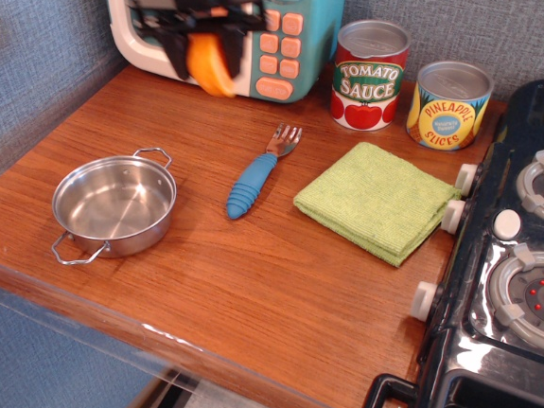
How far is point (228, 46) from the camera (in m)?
0.435
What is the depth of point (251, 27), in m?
0.430
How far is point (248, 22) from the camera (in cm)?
42.6
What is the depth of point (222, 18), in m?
0.433
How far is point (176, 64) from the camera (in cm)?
45.6
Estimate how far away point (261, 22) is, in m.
0.425
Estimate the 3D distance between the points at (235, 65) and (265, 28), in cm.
3.8
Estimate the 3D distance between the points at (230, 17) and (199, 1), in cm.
2.7
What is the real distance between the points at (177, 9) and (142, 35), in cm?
4.4
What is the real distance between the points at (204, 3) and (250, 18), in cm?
3.8
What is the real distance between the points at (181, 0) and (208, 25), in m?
0.030
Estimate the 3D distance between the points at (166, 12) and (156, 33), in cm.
1.8
